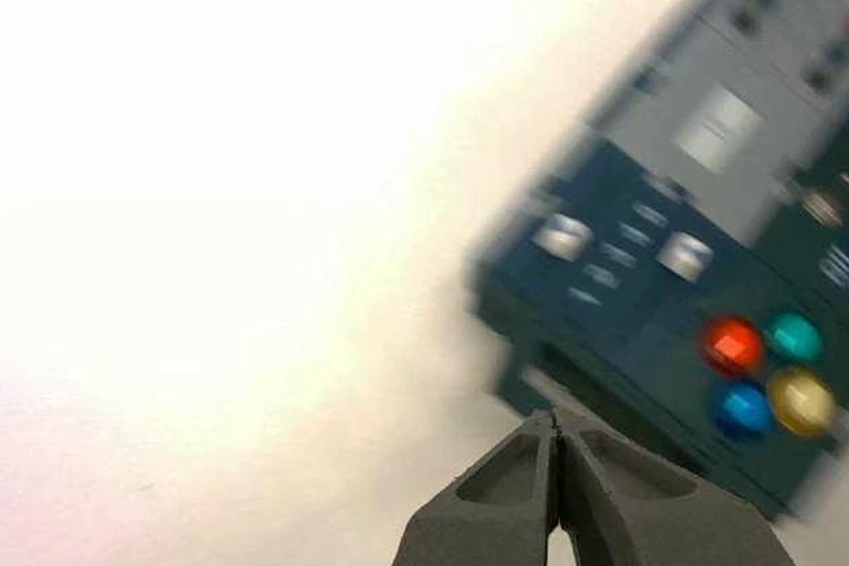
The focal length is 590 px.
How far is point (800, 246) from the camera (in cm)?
33.5
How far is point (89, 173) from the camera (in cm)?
37.7
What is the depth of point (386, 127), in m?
0.407
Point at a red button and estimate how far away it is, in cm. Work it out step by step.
Position in the image: (731, 344)
Edge pixels: (702, 347), (763, 347)
Apparent span = 763 - 702 = 61 px
Actual span ≈ 3.3 cm
Distance from the camera = focal length * actual span / apparent span = 590 * 3.3 / 61 = 31.9 cm
